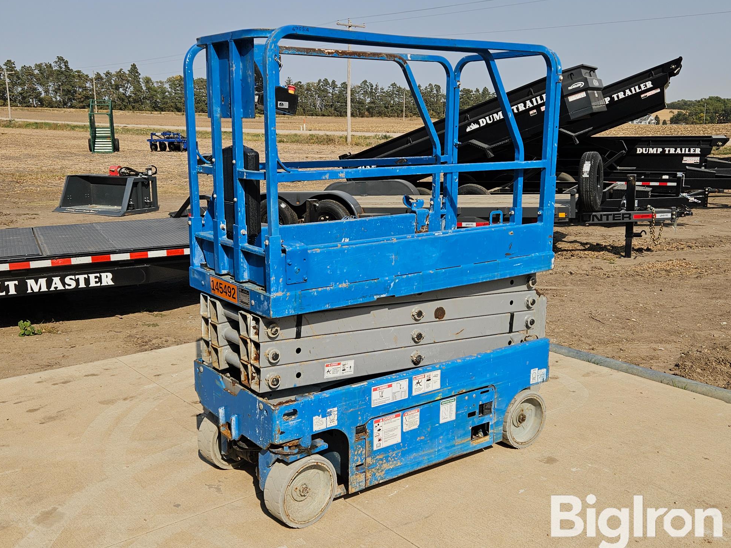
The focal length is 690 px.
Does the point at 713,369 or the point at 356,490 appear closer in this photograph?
the point at 356,490

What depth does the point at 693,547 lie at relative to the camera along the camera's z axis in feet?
11.3

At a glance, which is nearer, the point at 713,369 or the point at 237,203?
the point at 237,203

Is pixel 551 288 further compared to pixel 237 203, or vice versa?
pixel 551 288

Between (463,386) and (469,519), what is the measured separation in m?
0.80

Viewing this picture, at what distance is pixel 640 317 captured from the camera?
7.91 metres

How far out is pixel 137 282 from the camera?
24.7 ft

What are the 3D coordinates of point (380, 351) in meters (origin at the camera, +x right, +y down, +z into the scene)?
(0.08, 0.44, 3.87)

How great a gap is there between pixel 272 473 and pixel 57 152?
32.8 m

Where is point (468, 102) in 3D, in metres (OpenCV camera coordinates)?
(8.38, -13.97, 56.13)

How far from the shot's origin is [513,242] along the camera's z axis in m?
4.19

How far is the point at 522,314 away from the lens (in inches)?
175

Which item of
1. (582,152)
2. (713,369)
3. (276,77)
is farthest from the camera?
(582,152)

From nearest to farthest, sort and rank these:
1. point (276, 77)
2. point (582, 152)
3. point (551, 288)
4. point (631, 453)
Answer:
1. point (276, 77)
2. point (631, 453)
3. point (551, 288)
4. point (582, 152)

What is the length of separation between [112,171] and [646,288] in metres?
11.7

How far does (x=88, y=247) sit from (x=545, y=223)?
17.2 feet

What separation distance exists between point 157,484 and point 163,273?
3.94 metres

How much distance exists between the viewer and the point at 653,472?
4.18m

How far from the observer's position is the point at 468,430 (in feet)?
14.0

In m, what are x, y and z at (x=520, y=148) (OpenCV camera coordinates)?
(0.97, -0.79, 4.33)

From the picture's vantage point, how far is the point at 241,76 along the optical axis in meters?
3.50

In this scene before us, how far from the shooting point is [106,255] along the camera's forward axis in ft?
23.7

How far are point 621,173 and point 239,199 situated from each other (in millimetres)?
12226
